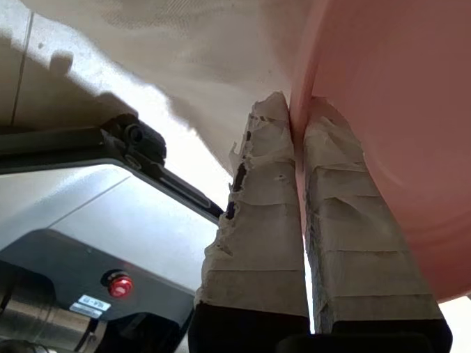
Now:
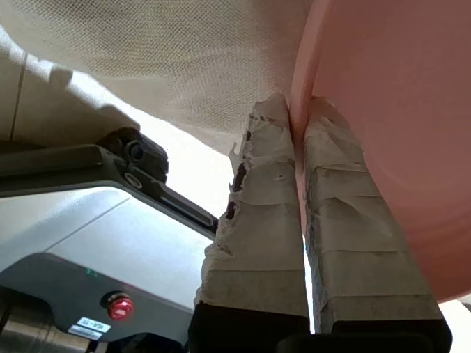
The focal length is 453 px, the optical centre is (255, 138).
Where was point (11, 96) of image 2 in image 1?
[12, 82]
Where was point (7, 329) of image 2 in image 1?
[9, 308]
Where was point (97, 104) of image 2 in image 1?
[96, 91]
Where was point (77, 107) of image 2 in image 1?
[77, 94]
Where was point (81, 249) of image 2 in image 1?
[83, 226]
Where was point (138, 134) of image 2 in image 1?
[136, 120]
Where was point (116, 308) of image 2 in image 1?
[116, 285]
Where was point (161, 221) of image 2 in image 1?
[161, 201]
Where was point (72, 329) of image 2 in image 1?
[73, 307]
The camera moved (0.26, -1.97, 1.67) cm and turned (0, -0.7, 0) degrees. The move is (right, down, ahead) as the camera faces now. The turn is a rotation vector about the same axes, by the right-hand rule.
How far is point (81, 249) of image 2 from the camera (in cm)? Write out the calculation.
Same point in image 1: (83, 226)
Lens distortion: small
With the camera's turn undone = (83, 226) rotated by (0, 0.7, 0) degrees = (89, 226)
Disparity in y = 226 - 249 = -23 px
Pixels from centre = 226 - 138 = 88 px
Depth = (focal length * move down - pixels from centre * move ahead) / disparity = (453 * (-1.97) - 88 * 1.67) / (-23) = (-892.41 - 146.96) / (-23) = -1039.37 / (-23) = 45.2 cm
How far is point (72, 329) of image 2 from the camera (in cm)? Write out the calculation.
Same point in image 1: (73, 307)
Lens distortion: small
With the camera's turn undone = (73, 307) rotated by (0, 0.7, 0) degrees = (79, 306)
Disparity in y = 306 - 329 = -23 px
Pixels from centre = 306 - 138 = 168 px
Depth = (focal length * move down - pixels from centre * move ahead) / disparity = (453 * (-1.97) - 168 * 1.67) / (-23) = (-892.41 - 280.56) / (-23) = -1172.97 / (-23) = 51.0 cm
